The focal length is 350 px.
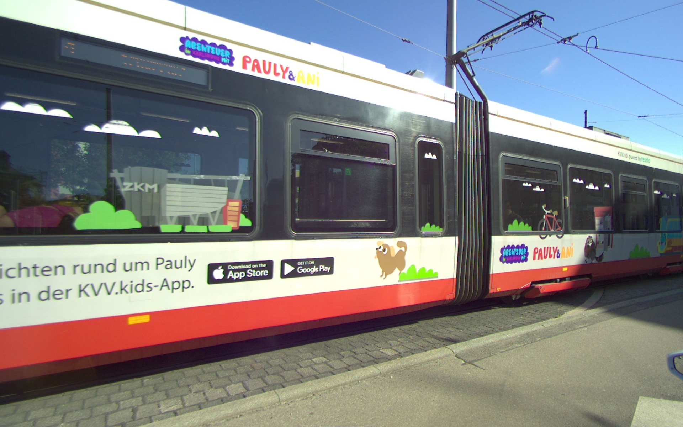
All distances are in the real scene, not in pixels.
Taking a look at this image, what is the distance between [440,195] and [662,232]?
7.69m

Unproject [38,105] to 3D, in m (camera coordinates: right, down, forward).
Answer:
(-2.13, -0.74, 2.43)

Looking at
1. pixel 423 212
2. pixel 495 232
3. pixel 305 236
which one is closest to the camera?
pixel 305 236

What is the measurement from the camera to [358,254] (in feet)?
13.2

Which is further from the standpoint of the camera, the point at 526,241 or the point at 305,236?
the point at 526,241

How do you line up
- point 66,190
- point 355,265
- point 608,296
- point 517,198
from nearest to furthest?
point 66,190 < point 355,265 < point 608,296 < point 517,198

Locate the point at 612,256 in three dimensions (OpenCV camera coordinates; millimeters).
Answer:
(5822, 828, 7587)

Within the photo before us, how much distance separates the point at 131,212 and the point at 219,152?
2.80 m

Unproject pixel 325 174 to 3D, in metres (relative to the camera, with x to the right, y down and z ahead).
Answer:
(-0.34, -0.73, 6.48)

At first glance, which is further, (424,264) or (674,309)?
(674,309)

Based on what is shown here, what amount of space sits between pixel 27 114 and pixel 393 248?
359 centimetres

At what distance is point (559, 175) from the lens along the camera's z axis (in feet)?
21.5

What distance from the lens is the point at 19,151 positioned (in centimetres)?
248

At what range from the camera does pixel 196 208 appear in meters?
3.12

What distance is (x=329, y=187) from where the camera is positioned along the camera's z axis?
6.25 meters

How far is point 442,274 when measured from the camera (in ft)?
15.7

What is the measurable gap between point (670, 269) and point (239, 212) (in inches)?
511

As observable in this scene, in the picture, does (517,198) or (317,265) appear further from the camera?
(517,198)

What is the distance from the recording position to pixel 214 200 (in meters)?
3.21

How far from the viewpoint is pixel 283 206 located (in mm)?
3630

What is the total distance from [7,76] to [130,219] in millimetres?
1192

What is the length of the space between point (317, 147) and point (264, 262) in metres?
1.28

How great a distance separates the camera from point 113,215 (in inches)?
109
